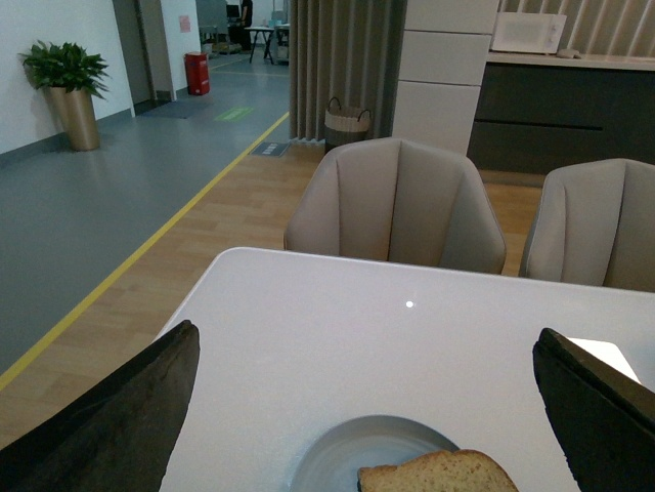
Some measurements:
In terms of distance from the camera, does the spot at pixel (588, 255) exceed the spot at pixel (241, 381)? Format: JSON

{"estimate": true}

In terms of distance from the camera, does the spot at pixel (173, 397) exceed the spot at pixel (348, 166)? Format: JSON

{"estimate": false}

In terms of distance from the camera, does the spot at pixel (401, 161) exceed the spot at pixel (596, 370)? Format: JSON

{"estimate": true}

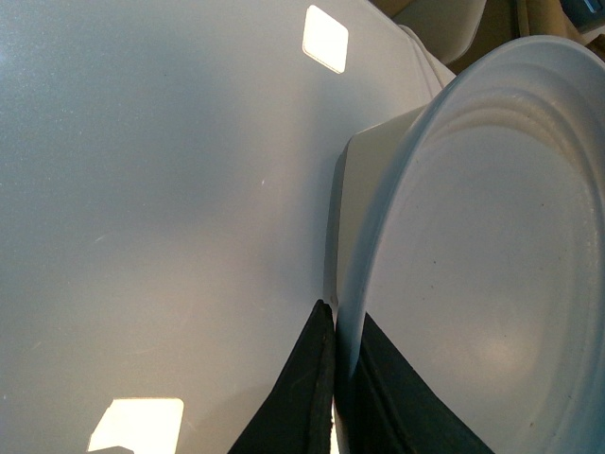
In terms of distance from the camera, does the spot at pixel (523, 389) exceed the spot at pixel (302, 109)? Format: JSON

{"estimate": false}

In terms of distance from the camera, does the spot at pixel (500, 77) exceed the spot at pixel (116, 254)? Format: JSON

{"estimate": false}

In terms of distance from the camera, does the spot at pixel (544, 370) exceed the spot at pixel (92, 61)? Format: JSON

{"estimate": false}

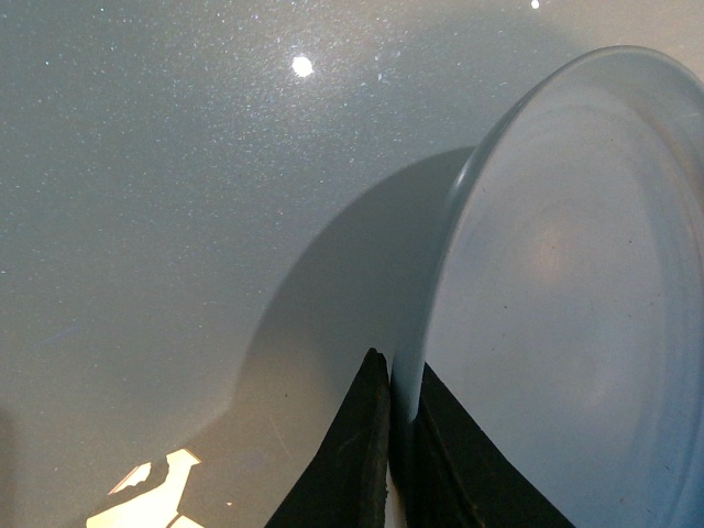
In terms of distance from the camera, does the spot at pixel (700, 186) exceed the spot at pixel (66, 105)? Format: JSON

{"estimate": true}

In terms of distance from the camera, does the spot at pixel (356, 175) exceed the spot at pixel (22, 162)? Format: JSON

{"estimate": true}

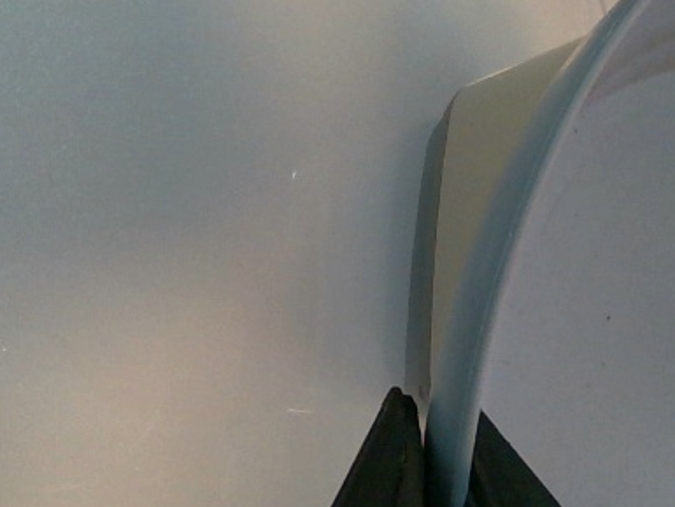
In terms of distance from the camera, does the spot at pixel (595, 339) exceed the spot at pixel (376, 306)? Format: JSON

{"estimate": false}

In terms of distance from the camera, does the spot at pixel (456, 60) exceed the spot at pixel (288, 479)? Format: JSON

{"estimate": true}

